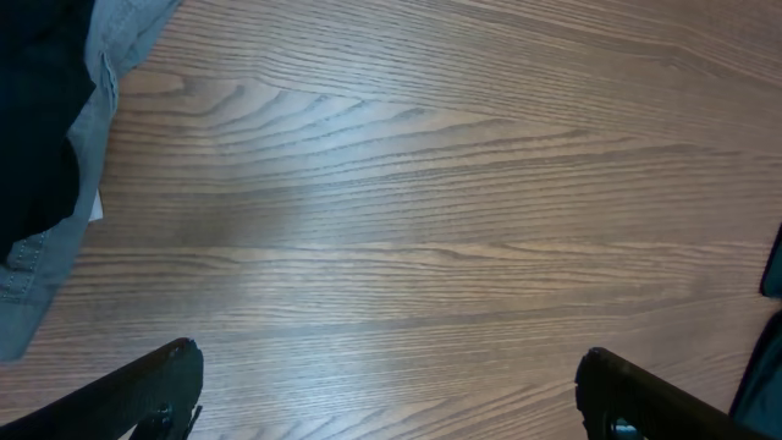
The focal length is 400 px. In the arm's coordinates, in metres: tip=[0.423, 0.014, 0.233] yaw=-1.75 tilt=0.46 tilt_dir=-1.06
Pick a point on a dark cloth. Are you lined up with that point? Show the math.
Dark cloth: at (47, 86)
Where the gripper would land: (283, 215)
Error right in the image ~ -0.110 m
Error up in the image ~ 0.079 m
Image right, in the arm's axes = (cos(yaw), sin(yaw)) = (cos(-1.75), sin(-1.75)) = (-0.178, -0.984)
Image up, in the arm's axes = (-sin(yaw), cos(yaw)) = (0.984, -0.178)
Move = error right * image right + error up * image up = -0.110 * (-0.178, -0.984) + 0.079 * (0.984, -0.178) = (0.097, 0.094) m
Target = tip + move = (0.423, 0.014) + (0.097, 0.094) = (0.520, 0.108) m
Length of the move = sqrt(0.097**2 + 0.094**2) = 0.135 m
Lined up (within 0.02 m)? 0.135 >= 0.02, so no
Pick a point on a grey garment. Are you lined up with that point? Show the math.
Grey garment: at (128, 20)
Where the gripper would land: (283, 215)
Error right in the image ~ -0.084 m
Error up in the image ~ 0.121 m
Image right, in the arm's axes = (cos(yaw), sin(yaw)) = (cos(-1.75), sin(-1.75)) = (-0.178, -0.984)
Image up, in the arm's axes = (-sin(yaw), cos(yaw)) = (0.984, -0.178)
Move = error right * image right + error up * image up = -0.084 * (-0.178, -0.984) + 0.121 * (0.984, -0.178) = (0.134, 0.061) m
Target = tip + move = (0.423, 0.014) + (0.134, 0.061) = (0.557, 0.075) m
Length of the move = sqrt(0.134**2 + 0.061**2) = 0.147 m
Lined up (within 0.02 m)? 0.147 >= 0.02, so no
